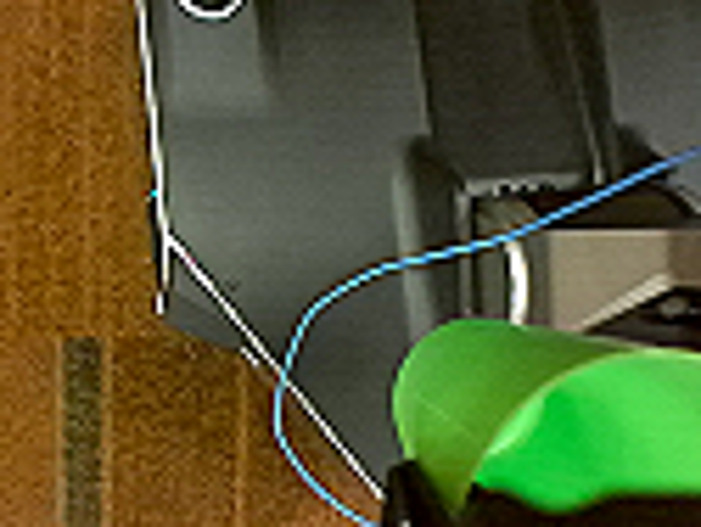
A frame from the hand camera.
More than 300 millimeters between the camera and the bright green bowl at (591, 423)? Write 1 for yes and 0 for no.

0

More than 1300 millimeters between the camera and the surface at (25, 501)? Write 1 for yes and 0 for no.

0

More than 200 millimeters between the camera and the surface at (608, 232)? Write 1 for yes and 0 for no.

1

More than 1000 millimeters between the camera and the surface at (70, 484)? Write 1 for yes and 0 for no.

0

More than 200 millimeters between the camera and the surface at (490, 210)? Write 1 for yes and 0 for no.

1

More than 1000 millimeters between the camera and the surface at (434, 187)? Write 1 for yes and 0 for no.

0

